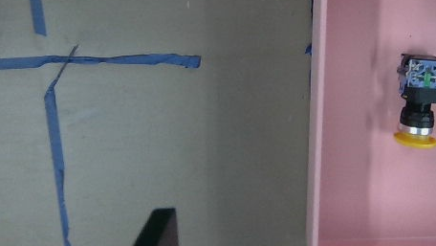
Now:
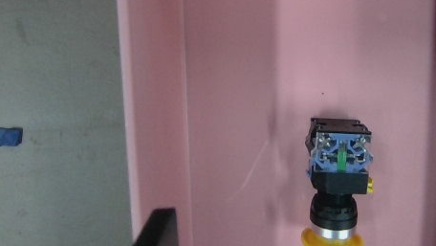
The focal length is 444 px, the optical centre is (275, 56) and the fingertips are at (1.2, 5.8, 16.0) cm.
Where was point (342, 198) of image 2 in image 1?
[426, 107]
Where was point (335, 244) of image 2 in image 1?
[418, 138]
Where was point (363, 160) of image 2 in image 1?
out of view
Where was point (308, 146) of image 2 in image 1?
[400, 73]
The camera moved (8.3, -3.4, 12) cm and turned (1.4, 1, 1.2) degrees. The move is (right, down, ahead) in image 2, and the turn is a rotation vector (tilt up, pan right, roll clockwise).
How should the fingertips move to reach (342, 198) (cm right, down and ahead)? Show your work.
In image 1: (426, 107)
Lens distortion: small
Without the rotation = (426, 107) rotated by (-1.4, -1, -1.2) degrees = (419, 115)
Disparity in y = 115 − 198 = -83 px
Pixels from centre = 115 − 56 = 59 px
Depth = (focal length × move down − pixels from centre × move ahead) / disparity = (444 × (-3.4) − 59 × 12) / (-83) = (-1509.6 − 708) / (-83) = -2217.6 / (-83) = 26.7 cm
Right of the camera = (x − centre x) × depth / focal length = (342 − 275) × 26.7 / 444 = 4.0 cm
Down from the camera = (y − centre y) × depth / focal length = (198 − 56) × 26.7 / 444 = 8.5 cm
From the fingertips = (right, down, depth) − fingertips = (4.0, 8.5, 26.7) − (1.2, 5.8, 16.0) = (2.8, 2.7, 10.7) cm
Between the fingers? no
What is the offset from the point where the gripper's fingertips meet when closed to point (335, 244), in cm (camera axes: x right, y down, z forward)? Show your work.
In image 1: (418, 138)
Lens distortion: small
Without the rotation = (418, 138) rotated by (-1.4, -1, -1.2) degrees = (412, 146)
Disparity in y = 146 − 244 = -98 px
Pixels from centre = 146 − 56 = 90 px
Depth = (focal length × move down − pixels from centre × move ahead) / disparity = (444 × (-3.4) − 90 × 12) / (-98) = (-1509.6 − 1080) / (-98) = -2589.6 / (-98) = 26.4 cm
Right of the camera = (x − centre x) × depth / focal length = (335 − 275) × 26.4 / 444 = 3.6 cm
Down from the camera = (y − centre y) × depth / focal length = (244 − 56) × 26.4 / 444 = 11.2 cm
From the fingertips = (right, down, depth) − fingertips = (3.6, 11.2, 26.4) − (1.2, 5.8, 16.0) = (2.4, 5.4, 10.4) cm
Between the fingers? no
